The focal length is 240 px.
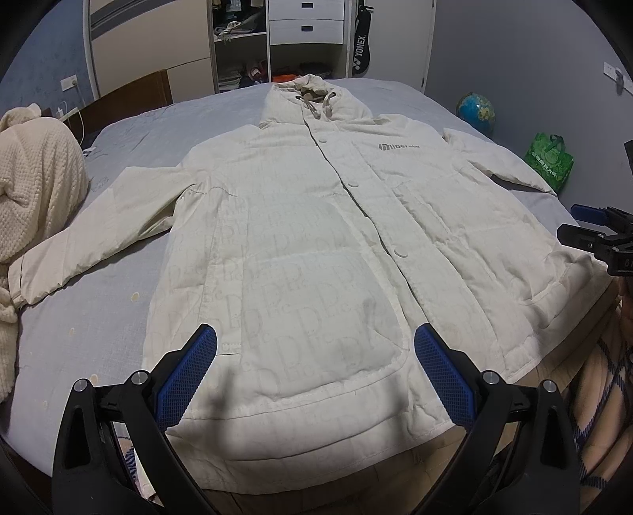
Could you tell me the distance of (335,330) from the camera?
0.154m

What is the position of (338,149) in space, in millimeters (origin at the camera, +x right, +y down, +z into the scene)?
(40, -196, 403)

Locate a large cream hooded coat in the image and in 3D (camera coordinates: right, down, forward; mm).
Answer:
(317, 238), at (1, -20, 233)

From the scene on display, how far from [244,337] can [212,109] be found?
82.5 cm

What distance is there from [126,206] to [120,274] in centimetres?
12.5

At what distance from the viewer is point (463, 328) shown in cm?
16.5

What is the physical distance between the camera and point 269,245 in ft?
0.732

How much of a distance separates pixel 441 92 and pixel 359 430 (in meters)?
2.545

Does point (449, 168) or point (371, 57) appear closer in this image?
point (449, 168)

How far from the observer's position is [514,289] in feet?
0.617

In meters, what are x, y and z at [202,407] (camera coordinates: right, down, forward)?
(-0.073, 0.095, 0.123)

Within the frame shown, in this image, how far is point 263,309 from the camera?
0.549 ft

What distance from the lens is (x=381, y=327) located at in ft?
0.545

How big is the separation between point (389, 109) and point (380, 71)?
171.2 centimetres

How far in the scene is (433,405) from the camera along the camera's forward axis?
0.444ft

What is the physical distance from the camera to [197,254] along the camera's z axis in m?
0.211

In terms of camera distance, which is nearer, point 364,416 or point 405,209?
point 364,416

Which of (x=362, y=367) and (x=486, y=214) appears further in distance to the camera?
(x=486, y=214)
